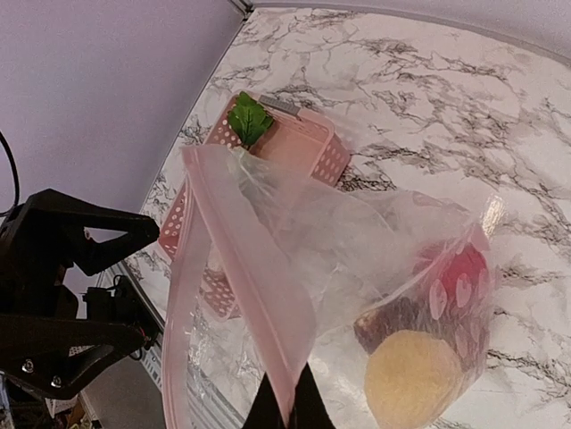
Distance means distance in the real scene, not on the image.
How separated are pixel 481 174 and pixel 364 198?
0.154 metres

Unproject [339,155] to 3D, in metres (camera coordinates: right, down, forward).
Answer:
(0.079, -0.073, 0.388)

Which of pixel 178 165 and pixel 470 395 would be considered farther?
pixel 178 165

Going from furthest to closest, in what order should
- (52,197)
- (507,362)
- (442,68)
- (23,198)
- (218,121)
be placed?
(23,198), (218,121), (442,68), (507,362), (52,197)

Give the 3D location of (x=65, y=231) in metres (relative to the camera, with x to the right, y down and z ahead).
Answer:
(-0.128, 0.012, 0.155)

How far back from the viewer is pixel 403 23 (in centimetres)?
41.3

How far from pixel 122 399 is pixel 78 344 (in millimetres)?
729

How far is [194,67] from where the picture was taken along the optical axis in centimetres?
69.3

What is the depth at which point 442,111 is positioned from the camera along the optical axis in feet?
1.176

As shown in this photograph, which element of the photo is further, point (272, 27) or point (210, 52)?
point (210, 52)

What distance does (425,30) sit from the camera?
390mm

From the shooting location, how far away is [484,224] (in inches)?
12.00

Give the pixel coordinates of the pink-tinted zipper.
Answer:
(239, 269)

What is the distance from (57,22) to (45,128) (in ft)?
0.730

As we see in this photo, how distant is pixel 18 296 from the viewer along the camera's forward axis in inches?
4.60

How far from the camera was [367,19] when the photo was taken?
45.4cm

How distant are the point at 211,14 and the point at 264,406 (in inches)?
32.01

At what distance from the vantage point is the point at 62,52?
46.1cm
